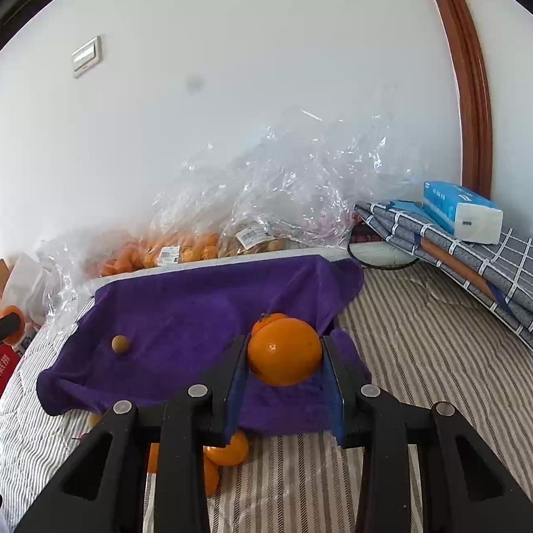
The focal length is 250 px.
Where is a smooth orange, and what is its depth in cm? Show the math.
Location: (284, 350)
Endpoints: (247, 351), (321, 351)
Apparent size = 321 - 247 = 74 px
Real size: about 3.2 cm
Depth = focal length * real size / apparent size = 250 * 3.2 / 74 = 10.8 cm
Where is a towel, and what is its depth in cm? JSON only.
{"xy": [179, 320], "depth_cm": 29.6}
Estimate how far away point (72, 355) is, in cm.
22.6
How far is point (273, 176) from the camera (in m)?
0.388
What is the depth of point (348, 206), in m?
0.317
